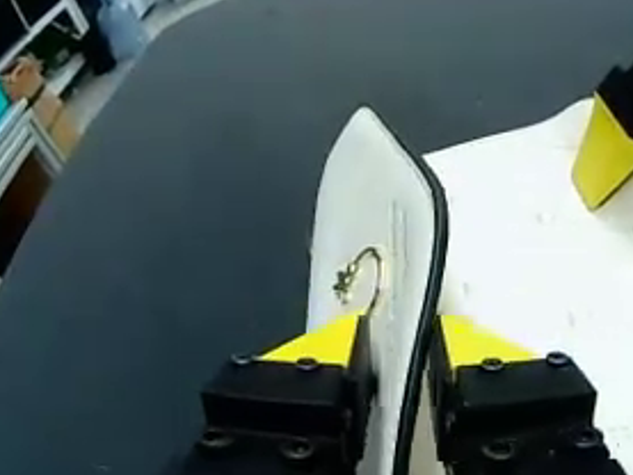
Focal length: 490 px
- Depth of point <183, 174> from the viewer? Round it.
- Approximately 38 centimeters
- How far does the camera sit from point <62, 211>? Round it.
- Approximately 42 centimeters
- What's the distance to point <551, 60> from the camera position? Round it.
- Approximately 30 centimeters
- Seen from the camera, which is farther off, point <321, 12> or point <252, 250>?
- Point <321, 12>
- Guess how far point <524, 361> is from the lens. Round it.
- Approximately 9 centimeters
- Estimate how far from the lens point <213, 327> is. Round it.
- Approximately 27 centimeters
- distance from point <252, 250> to point <183, 174>? Round it.
- Approximately 12 centimeters
